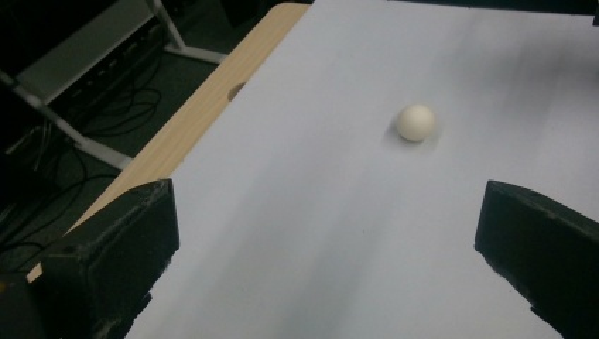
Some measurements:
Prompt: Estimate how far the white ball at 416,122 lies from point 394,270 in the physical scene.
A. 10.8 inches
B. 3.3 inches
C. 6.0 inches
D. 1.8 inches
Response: C.

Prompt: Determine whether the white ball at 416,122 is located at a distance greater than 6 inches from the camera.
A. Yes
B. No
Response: A.

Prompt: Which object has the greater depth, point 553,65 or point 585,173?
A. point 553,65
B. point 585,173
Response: A.

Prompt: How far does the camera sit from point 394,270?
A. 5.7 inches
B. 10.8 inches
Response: B.

